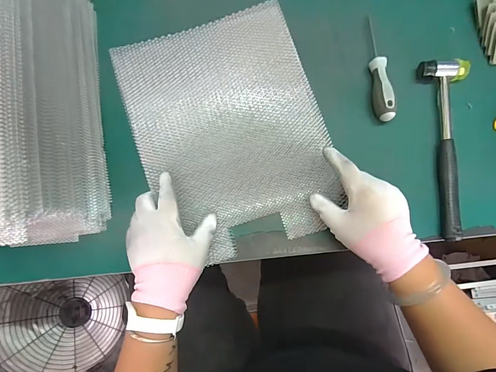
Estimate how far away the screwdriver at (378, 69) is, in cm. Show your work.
Opposite edges: (369, 15), (385, 123)
Real span parallel to the image plane ≈ 14.9 cm
Apparent span = √((385 - 369)² + (123 - 15)²) = 109 px
Focal length ≈ 320 px
Depth = focal length × real span / apparent span = 320 × 14.9 / 109 = 43.7 cm
